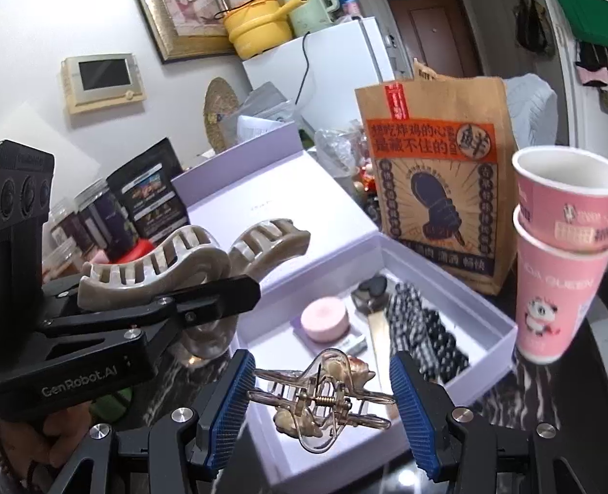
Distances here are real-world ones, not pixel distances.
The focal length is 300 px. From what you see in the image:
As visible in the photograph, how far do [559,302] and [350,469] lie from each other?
0.633 ft

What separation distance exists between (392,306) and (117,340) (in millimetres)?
210

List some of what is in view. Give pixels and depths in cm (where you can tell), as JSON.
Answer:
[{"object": "brown paper bag", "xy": [435, 178], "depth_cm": 27.4}, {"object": "pink round tin", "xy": [324, 319], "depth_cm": 29.7}, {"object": "small gold wire hair clip", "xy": [324, 401]}]

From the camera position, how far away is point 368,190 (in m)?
0.581

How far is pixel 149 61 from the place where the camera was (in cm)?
65.7

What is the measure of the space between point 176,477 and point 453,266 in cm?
32.7

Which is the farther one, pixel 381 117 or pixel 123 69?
pixel 123 69

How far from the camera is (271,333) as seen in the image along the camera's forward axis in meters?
0.359

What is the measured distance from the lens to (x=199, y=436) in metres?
0.065

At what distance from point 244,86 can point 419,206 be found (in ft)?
3.597

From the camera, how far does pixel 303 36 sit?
87.7 cm

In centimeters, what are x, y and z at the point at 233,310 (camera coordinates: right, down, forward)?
(-3.4, 3.0, 13.9)

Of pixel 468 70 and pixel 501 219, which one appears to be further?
pixel 468 70

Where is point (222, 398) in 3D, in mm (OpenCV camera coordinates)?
(-26, 46, 81)

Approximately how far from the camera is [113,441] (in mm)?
57

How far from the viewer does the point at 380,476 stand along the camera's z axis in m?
0.176

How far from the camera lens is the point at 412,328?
21.8 centimetres

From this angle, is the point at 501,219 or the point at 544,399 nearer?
the point at 544,399
